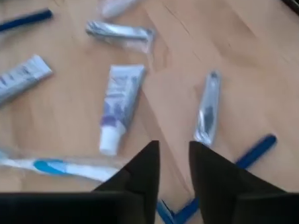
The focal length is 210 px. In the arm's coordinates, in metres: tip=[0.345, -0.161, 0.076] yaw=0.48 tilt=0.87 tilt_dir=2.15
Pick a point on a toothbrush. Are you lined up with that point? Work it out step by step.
Toothbrush: at (42, 164)
Spot straight below the gripper: (180, 184)
Error right in the image ≈ -0.122 m
Error up in the image ≈ 0.017 m
Image right, in the arm's axes = (cos(yaw), sin(yaw)) = (cos(0.48), sin(0.48)) = (0.887, 0.462)
Image up, in the arm's axes = (-sin(yaw), cos(yaw)) = (-0.462, 0.887)
Move = error right × image right + error up × image up = -0.122 × (0.887, 0.462) + 0.017 × (-0.462, 0.887) = (-0.116, -0.041) m
Goal = tip + move = (0.345, -0.161) + (-0.116, -0.041) = (0.229, -0.202) m
Length of the move = √((-0.116)² + (-0.041)²) = 0.123 m
Lined up (within 0.02 m)? 0.123 ≥ 0.02, so no
